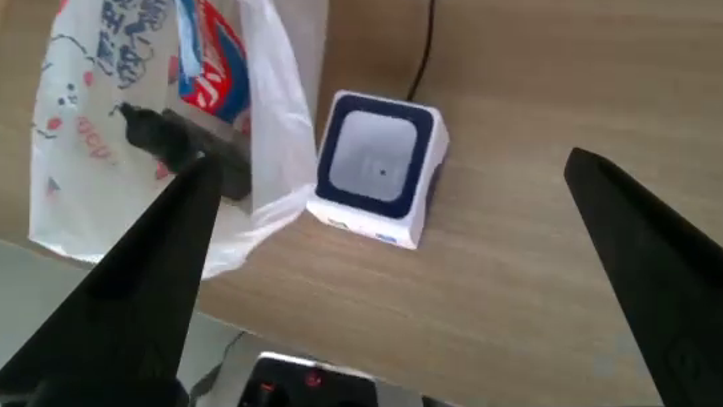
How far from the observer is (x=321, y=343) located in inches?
15.53

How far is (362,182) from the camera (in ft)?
1.155

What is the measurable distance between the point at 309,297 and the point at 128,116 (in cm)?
21.6

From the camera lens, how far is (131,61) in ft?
1.298

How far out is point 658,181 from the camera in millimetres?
352

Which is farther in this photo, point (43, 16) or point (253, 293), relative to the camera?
point (43, 16)

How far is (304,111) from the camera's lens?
31.3cm

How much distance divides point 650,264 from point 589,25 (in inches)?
14.86

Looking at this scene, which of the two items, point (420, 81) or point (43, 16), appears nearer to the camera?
point (420, 81)

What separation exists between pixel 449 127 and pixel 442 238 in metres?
0.105

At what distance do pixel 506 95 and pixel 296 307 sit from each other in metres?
0.277

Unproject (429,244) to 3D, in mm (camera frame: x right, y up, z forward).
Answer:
(61, -36, 388)

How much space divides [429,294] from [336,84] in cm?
22.7

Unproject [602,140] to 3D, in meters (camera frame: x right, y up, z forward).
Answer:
(0.206, 0.054, 0.369)

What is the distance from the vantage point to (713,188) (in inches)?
13.46

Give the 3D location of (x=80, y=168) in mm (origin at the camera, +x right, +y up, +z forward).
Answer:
(-222, 28, 341)

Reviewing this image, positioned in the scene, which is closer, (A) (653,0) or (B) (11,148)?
(A) (653,0)

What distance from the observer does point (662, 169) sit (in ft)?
1.158

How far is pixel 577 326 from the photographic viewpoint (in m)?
0.347

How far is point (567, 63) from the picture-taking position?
0.389m

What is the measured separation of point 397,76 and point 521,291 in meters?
0.231
